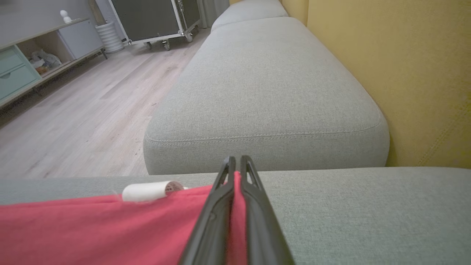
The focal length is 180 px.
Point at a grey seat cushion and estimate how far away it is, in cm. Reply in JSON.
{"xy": [267, 101], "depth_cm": 39.8}
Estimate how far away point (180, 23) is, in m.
1.984
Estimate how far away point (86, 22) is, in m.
2.040
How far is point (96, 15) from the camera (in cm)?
235.7
